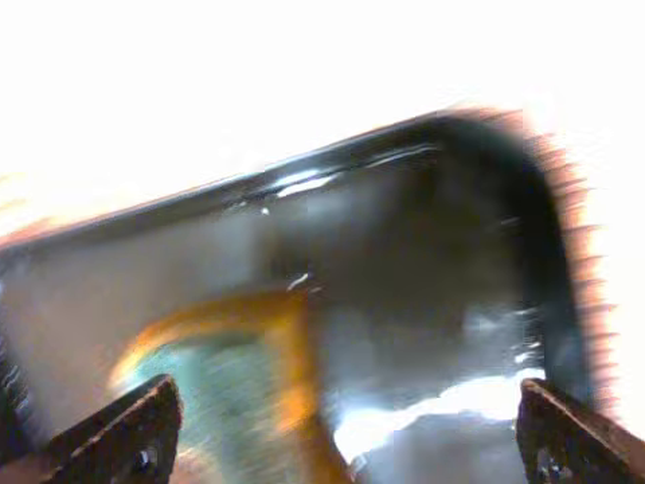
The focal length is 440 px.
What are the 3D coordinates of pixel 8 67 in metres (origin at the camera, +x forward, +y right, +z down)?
(0.137, -0.095, -0.053)

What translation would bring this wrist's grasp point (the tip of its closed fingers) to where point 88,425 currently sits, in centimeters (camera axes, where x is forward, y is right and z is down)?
(-2.3, -4.3, -0.5)

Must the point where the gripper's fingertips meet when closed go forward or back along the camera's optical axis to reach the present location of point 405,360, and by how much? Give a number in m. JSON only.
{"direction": "forward", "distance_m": 0.047}

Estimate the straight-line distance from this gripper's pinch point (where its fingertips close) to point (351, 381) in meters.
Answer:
0.053

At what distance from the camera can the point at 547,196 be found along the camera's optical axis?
12.4 cm

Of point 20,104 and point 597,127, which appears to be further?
point 20,104

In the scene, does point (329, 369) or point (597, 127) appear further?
point (329, 369)

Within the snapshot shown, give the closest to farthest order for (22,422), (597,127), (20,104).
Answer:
(597,127)
(20,104)
(22,422)

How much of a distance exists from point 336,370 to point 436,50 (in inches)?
4.07

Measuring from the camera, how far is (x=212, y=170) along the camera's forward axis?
0.135 metres

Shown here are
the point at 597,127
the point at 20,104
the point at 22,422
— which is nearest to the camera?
the point at 597,127

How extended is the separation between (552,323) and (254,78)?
117mm

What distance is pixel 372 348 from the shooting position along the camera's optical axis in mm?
142

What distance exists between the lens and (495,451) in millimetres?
144

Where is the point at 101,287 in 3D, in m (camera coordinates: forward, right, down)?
(0.149, -0.073, 0.015)

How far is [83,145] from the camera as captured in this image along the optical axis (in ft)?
0.459

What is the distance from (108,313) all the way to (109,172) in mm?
47

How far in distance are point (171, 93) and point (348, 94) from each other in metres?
0.053

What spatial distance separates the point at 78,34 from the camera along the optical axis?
5.19 inches

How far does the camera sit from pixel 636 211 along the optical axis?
0.121 metres

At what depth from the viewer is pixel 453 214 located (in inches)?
5.06

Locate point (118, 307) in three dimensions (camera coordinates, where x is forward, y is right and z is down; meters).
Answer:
(0.149, -0.068, 0.022)

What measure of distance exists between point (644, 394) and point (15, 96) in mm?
220

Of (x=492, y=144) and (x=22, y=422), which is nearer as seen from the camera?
(x=492, y=144)

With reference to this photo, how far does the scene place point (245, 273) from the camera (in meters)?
0.141

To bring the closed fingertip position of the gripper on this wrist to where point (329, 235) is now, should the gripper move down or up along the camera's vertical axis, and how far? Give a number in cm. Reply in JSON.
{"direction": "up", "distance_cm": 3.6}

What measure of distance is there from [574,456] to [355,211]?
82 mm
